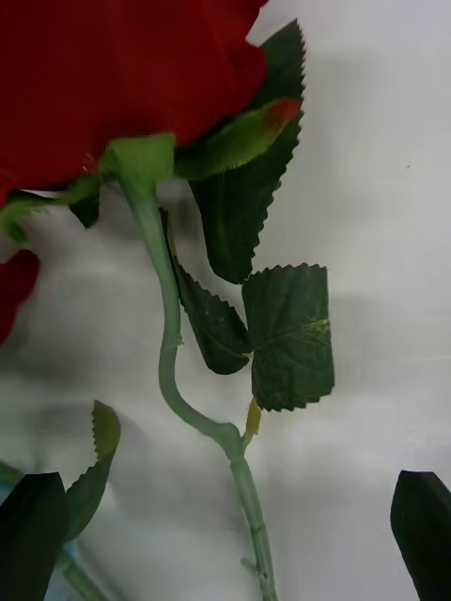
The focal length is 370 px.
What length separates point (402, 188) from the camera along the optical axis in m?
0.11

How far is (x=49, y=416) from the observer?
145 mm

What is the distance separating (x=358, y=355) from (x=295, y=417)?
0.03 meters

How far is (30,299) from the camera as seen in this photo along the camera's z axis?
13.6cm

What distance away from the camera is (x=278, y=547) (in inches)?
5.60

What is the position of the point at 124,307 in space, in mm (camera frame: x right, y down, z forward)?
(-34, 2, 130)

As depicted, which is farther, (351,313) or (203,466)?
(203,466)

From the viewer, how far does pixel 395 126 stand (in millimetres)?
105

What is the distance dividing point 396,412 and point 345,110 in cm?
9.7

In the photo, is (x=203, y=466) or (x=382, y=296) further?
(x=203, y=466)

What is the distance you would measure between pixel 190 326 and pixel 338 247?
0.182ft

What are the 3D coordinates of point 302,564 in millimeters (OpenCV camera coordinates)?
(32, 103, 143)

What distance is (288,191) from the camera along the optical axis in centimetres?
11.4

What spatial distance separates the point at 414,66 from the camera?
0.333ft

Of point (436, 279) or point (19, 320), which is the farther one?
point (19, 320)

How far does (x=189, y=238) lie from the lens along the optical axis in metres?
0.12

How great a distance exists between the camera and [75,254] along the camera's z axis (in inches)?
5.07

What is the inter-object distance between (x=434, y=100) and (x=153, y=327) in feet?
0.36

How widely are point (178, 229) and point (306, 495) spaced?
0.11m

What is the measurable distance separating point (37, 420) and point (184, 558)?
8.3 centimetres

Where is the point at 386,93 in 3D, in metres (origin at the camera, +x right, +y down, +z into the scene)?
(0.047, -0.059, 0.104)
